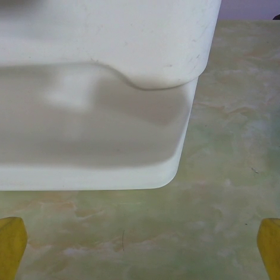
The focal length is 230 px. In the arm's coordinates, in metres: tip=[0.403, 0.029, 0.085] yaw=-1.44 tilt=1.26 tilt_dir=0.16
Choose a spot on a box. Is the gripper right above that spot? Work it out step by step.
Box: pixel (67, 118)
Going straight down, the gripper lands at: (148, 265)
Offset right in the picture ≈ -0.035 m
Offset up in the picture ≈ 0.043 m
Picture right, in the arm's axes = (cos(yaw), sin(yaw)) = (cos(-1.44), sin(-1.44)) = (0.130, -0.991)
Picture up, in the arm's axes = (-sin(yaw), cos(yaw)) = (0.991, 0.130)
Move = offset right × picture right + offset up × picture up = -0.035 × (0.130, -0.991) + 0.043 × (0.991, 0.130) = (0.038, 0.040) m
Goal = tip + move = (0.403, 0.029) + (0.038, 0.040) = (0.441, 0.069) m
Length of the move = √(0.038² + 0.040²) = 0.055 m
Lined up (within 0.02 m)? 0.055 ≥ 0.02, so no
